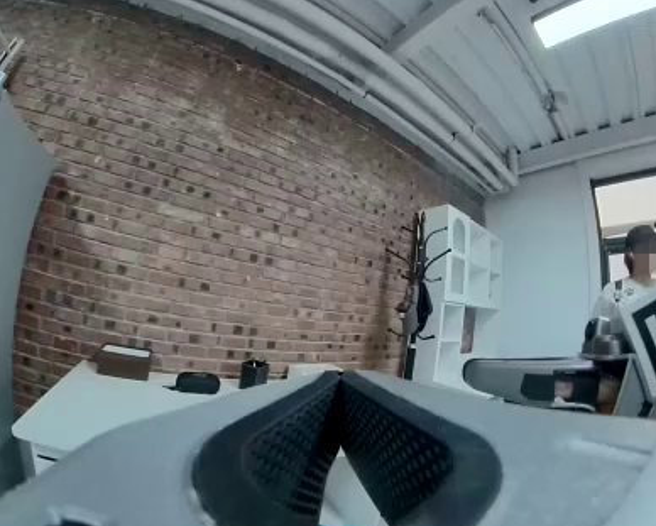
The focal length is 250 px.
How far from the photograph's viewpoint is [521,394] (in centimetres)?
14.9

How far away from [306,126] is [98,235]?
4.055 feet

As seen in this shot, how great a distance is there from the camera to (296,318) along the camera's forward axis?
1.34 m

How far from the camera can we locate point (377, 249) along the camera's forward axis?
5.509 feet

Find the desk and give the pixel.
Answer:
(110,405)

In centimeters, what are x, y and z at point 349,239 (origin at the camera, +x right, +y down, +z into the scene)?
(12.9, -14.5, 155.1)

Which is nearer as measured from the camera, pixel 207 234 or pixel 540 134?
pixel 207 234

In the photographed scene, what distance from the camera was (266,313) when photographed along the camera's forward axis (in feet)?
4.09

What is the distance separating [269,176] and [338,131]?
626 millimetres

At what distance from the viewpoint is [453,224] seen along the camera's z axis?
1.67 m

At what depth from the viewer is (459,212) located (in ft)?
5.55

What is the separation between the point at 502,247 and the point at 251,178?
2.47 m

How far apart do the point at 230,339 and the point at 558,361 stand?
121.6 cm

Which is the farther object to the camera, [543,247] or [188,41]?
[543,247]

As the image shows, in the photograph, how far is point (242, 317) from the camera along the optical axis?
3.879 feet

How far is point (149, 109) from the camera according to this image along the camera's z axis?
954 millimetres

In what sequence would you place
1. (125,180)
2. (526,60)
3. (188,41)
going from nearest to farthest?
(125,180), (188,41), (526,60)

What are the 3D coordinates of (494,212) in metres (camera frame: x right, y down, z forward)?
(1.836, -0.544, 2.469)
